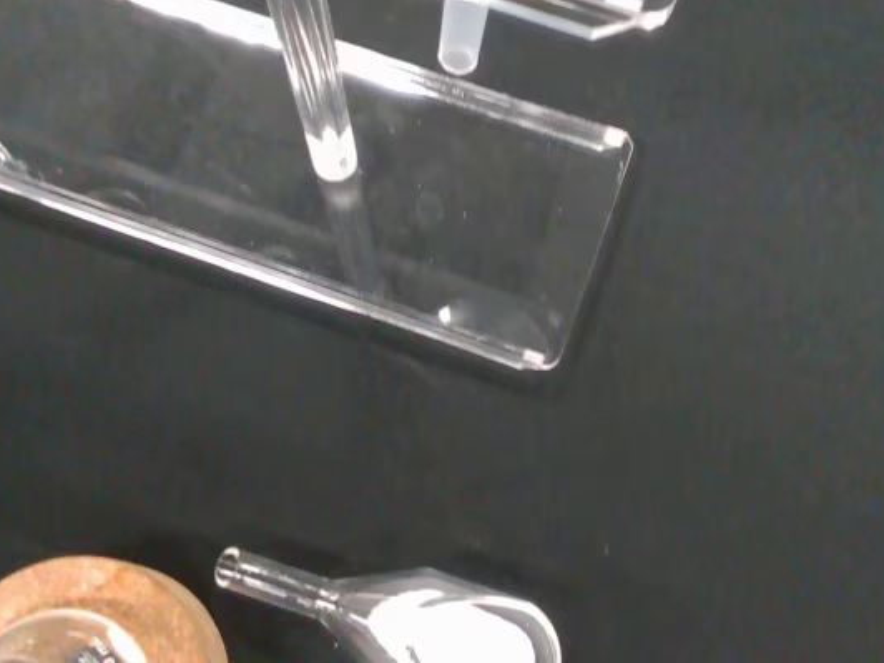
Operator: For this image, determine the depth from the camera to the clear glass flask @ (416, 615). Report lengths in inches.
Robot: 11.8 inches
